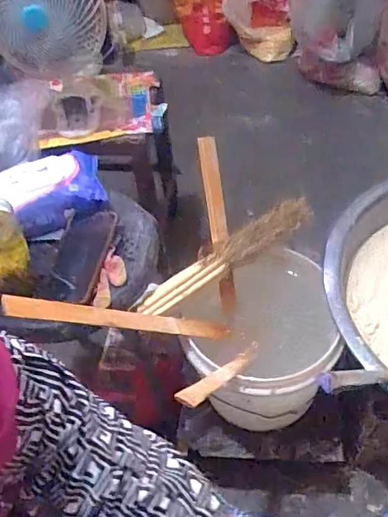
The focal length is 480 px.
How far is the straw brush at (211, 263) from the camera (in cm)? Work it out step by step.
Edge pixels: (140, 312), (308, 203)
Actual span parallel to the image plane ≈ 32.2 cm
Span in the image = sqrt((308 - 140)^2 + (312 - 203)^2) = 200 px
Depth = focal length * actual span / span in the image = 480 * 32.2 / 200 = 77.3 cm
